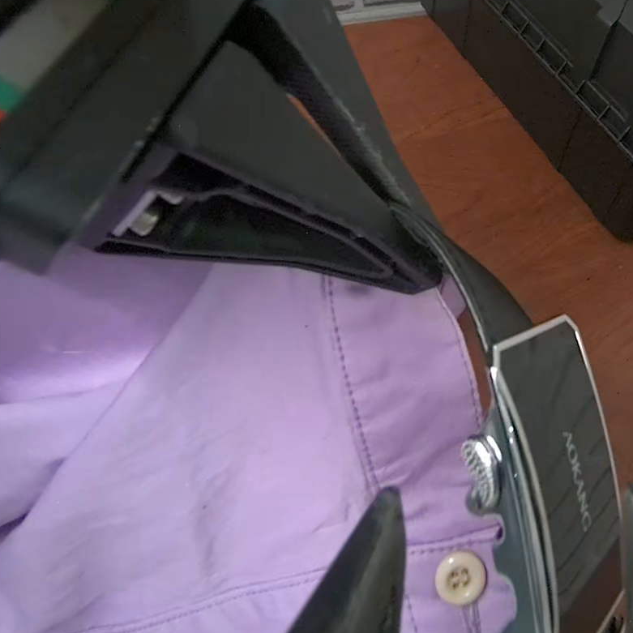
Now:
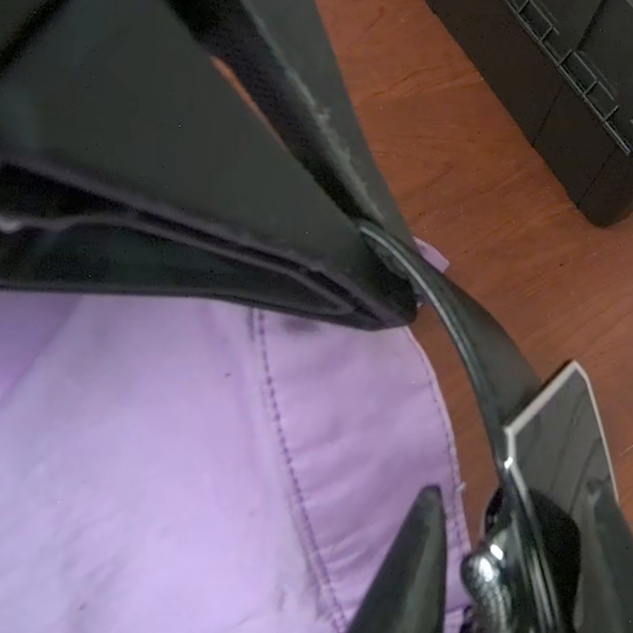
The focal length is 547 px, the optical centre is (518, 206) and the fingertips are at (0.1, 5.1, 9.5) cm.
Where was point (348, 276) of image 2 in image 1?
[383, 241]
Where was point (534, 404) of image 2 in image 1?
[522, 335]
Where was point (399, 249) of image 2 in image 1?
[421, 223]
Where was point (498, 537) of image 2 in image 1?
[488, 426]
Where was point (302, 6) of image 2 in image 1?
[344, 57]
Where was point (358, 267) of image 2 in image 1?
[391, 235]
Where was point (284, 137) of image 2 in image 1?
[335, 144]
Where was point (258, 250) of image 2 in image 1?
[320, 217]
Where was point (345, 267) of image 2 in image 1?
[380, 234]
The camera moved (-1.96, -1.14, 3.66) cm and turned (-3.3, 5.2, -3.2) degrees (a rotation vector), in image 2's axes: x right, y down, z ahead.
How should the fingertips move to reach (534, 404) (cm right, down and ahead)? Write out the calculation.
Same point in image 1: (522, 335)
Lens distortion: small
With the camera's turn undone = (522, 335) rotated by (3.3, -5.2, 3.2) degrees = (466, 301)
Shift in y = 301 − 404 = -103 px
Pixels from centre = 301 − 206 = 95 px
Depth = (focal length × move down − pixels from centre × move ahead) / shift = (547 × (-1.14) − 95 × 3.66) / (-103) = (-623.58 − 347.7) / (-103) = -971.28 / (-103) = 9.4 cm
Right of the camera ≈ 0.3 cm
Down from the camera ≈ 3.2 cm
From the fingertips = (right, down, depth) − fingertips = (0.3, 3.2, 9.4) − (0.1, 5.1, 9.5) = (0.2, -1.9, -0.1) cm
Between the fingers? maybe
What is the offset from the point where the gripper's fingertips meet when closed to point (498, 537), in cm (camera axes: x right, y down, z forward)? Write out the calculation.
Same point in image 1: (488, 426)
Lens distortion: small
With the camera's turn undone = (488, 426) rotated by (3.3, -5.2, 3.2) degrees = (428, 389)
Shift in y = 389 − 537 = -148 px
Pixels from centre = 389 − 206 = 183 px
Depth = (focal length × move down − pixels from centre × move ahead) / shift = (547 × (-1.14) − 183 × 3.66) / (-148) = (-623.58 − 669.78) / (-148) = -1293.36 / (-148) = 8.7 cm
Right of the camera ≈ -0.3 cm
Down from the camera ≈ 4.9 cm
From the fingertips = (right, down, depth) − fingertips = (-0.3, 4.9, 8.7) − (0.1, 5.1, 9.5) = (-0.4, -0.2, -0.8) cm
Between the fingers? yes
